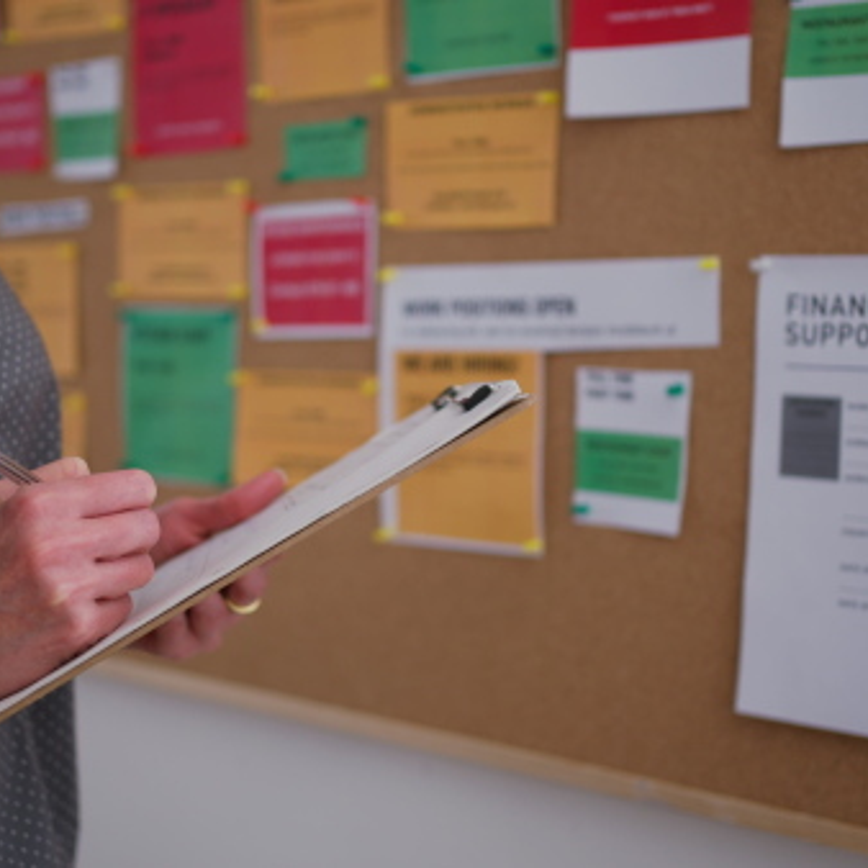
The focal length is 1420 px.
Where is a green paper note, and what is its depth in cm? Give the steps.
Pixel: (178, 391)
Edges: (175, 309), (183, 481)
Size in pixels = √((183 - 175)² + (481 - 309)²) = 172 px
Physical size ≈ 14.4 cm
Distance from the camera = focal length · physical size / size in pixels = 1420 · 14.4 / 172 = 118.9 cm
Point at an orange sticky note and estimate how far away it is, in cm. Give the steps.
Pixel: (478, 466)
Edges: (460, 353), (489, 550)
Size in pixels = √((489 - 460)² + (550 - 353)²) = 199 px
Physical size ≈ 14.5 cm
Distance from the camera = focal length · physical size / size in pixels = 1420 · 14.5 / 199 = 103.5 cm
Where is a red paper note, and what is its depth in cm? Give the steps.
Pixel: (314, 270)
Edges: (304, 337), (324, 201)
Size in pixels = √((324 - 304)² + (337 - 201)²) = 137 px
Physical size ≈ 10.7 cm
Distance from the camera = focal length · physical size / size in pixels = 1420 · 10.7 / 137 = 110.9 cm
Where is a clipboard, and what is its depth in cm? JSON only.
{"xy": [276, 530], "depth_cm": 66.2}
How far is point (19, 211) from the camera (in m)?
1.28
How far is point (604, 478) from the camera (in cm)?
98.2
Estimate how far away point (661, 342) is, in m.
0.95
